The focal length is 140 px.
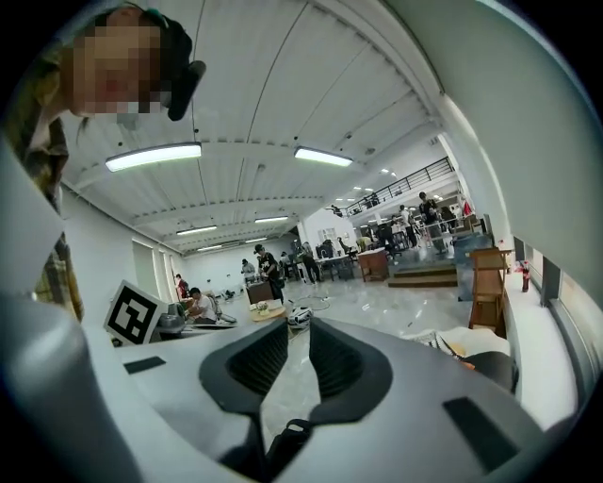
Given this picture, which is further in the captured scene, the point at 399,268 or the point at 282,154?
the point at 399,268

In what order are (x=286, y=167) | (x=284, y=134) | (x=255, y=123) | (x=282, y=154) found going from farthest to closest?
(x=286, y=167) > (x=282, y=154) > (x=284, y=134) > (x=255, y=123)

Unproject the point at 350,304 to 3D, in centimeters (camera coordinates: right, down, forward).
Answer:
(93.0, 105.6, 245.4)

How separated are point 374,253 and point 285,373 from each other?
3.009 metres

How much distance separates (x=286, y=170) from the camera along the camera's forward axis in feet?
8.752

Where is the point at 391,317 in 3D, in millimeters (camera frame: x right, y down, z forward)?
(1220, 944, 1614)

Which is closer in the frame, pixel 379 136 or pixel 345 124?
pixel 345 124

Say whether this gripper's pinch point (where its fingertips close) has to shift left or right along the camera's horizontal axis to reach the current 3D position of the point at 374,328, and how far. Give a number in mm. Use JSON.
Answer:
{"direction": "right", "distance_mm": 925}

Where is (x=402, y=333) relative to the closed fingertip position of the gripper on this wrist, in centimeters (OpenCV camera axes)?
(113.1, 89.7, 112.2)

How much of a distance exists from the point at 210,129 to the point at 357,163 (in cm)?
295.6

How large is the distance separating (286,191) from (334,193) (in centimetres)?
151.0

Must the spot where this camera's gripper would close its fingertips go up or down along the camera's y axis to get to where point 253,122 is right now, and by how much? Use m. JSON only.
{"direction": "up", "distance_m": 1.605}

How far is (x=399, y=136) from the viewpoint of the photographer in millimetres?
2050

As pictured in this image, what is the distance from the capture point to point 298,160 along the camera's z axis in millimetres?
2444

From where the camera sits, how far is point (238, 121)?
4.262ft

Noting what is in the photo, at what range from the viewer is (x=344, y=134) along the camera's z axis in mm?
1950

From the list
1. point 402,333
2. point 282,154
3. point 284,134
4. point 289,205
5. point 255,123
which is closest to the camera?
point 402,333

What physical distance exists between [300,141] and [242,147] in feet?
2.935

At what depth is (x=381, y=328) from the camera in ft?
4.817

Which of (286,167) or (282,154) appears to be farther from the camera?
(286,167)

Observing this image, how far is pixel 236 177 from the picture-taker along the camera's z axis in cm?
243.6

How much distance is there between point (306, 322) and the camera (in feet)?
6.675

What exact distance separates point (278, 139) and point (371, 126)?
1569 mm

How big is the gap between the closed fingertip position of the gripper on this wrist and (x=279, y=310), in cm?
197.6

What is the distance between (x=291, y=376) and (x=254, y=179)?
318.5cm

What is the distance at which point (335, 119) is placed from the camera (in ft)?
5.294

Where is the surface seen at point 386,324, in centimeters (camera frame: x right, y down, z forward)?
(108.0, 97.6, 150.0)
